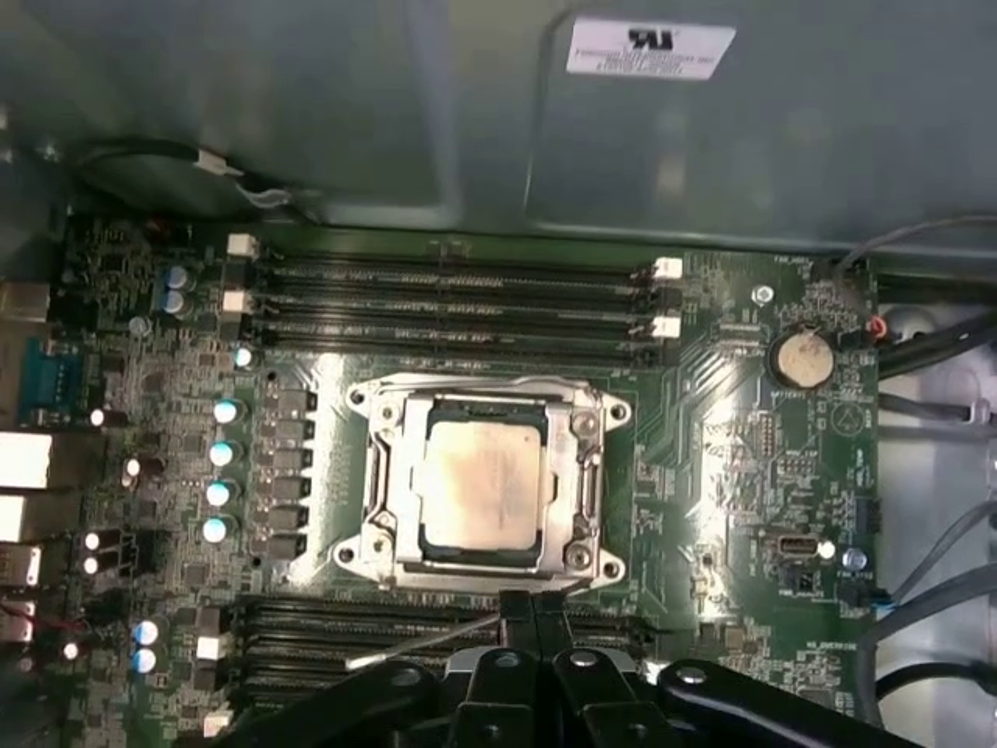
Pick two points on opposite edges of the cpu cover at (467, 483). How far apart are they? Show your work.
Actual size ≈ 8.2 cm
Opposite edges: (365, 480), (602, 487)
Size in the image = √((602 - 365)² + (487 - 480)²) = 237 px
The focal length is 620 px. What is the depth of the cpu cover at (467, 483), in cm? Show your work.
Distance = focal length × actual size / size in the image = 620 × 8.2 / 237 = 21.5 cm
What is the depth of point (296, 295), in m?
0.22
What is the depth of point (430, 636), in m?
0.21
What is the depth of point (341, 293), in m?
0.22
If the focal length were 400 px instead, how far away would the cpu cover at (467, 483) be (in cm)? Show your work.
Distance = focal length × actual size / size in the image = 400 × 8.2 / 237 = 13.8 cm
